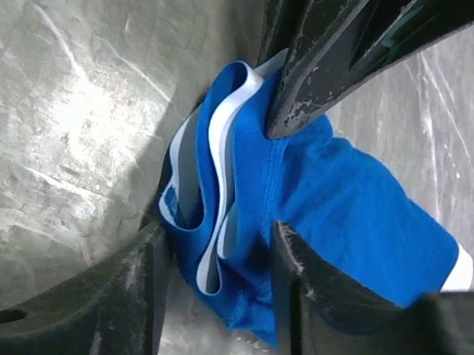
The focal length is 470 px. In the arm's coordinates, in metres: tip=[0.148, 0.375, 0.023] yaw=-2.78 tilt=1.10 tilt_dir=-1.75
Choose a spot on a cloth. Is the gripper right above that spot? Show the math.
Cloth: at (251, 181)
Going straight down, the gripper lands at: (220, 233)
Gap right in the picture ≈ 0.014 m
Gap up in the picture ≈ 0.016 m
Picture right, in the arm's axes = (cos(yaw), sin(yaw)) = (cos(-2.78), sin(-2.78)) = (-0.935, -0.354)
Picture up, in the arm's axes = (-sin(yaw), cos(yaw)) = (0.354, -0.935)
Move = gap right × picture right + gap up × picture up = 0.014 × (-0.935, -0.354) + 0.016 × (0.354, -0.935) = (-0.007, -0.020) m
Goal = tip + move = (0.148, 0.375) + (-0.007, -0.020) = (0.141, 0.355) m
Length of the move = √((-0.007)² + (-0.020)²) = 0.021 m
Lined up (within 0.02 m)? 0.021 ≥ 0.02, so no
